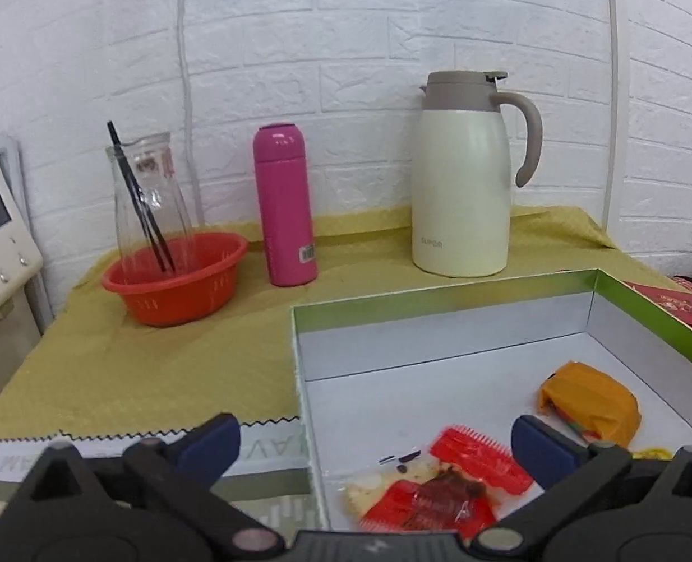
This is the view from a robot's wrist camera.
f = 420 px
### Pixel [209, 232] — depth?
56.4 centimetres

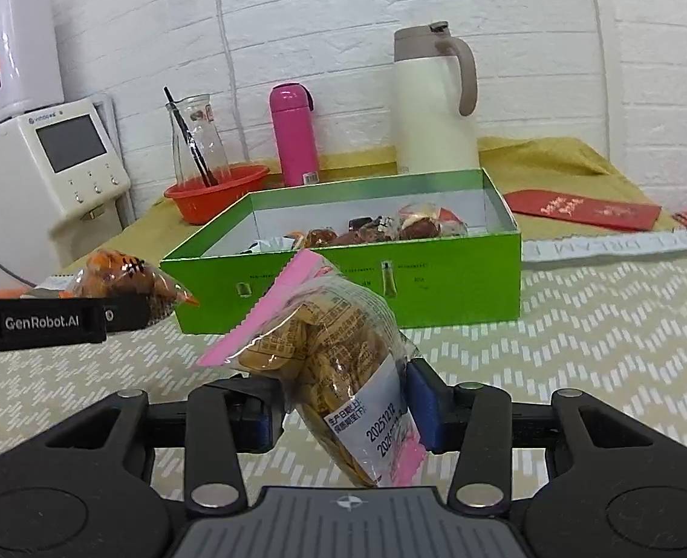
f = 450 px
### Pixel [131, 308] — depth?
20.9 centimetres

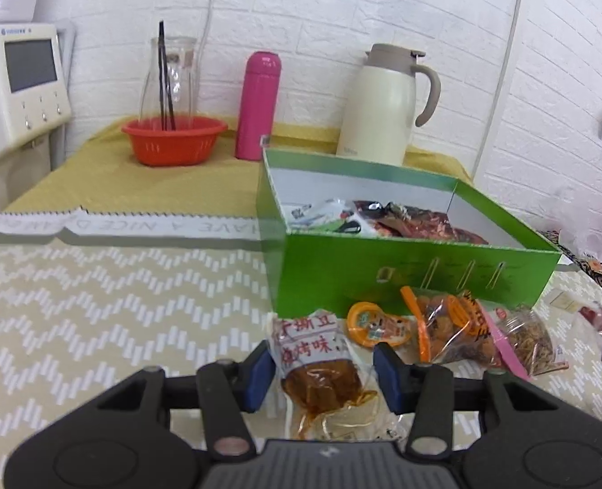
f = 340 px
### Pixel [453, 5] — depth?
54.9 centimetres

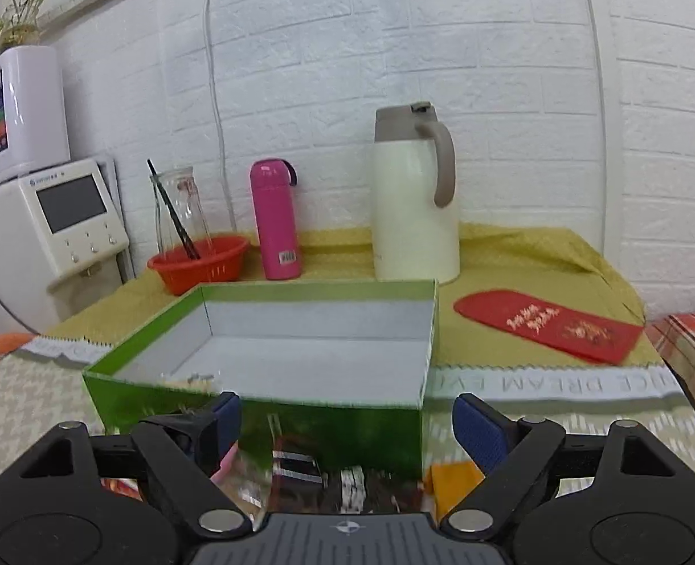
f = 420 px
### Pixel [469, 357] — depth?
40.6 centimetres

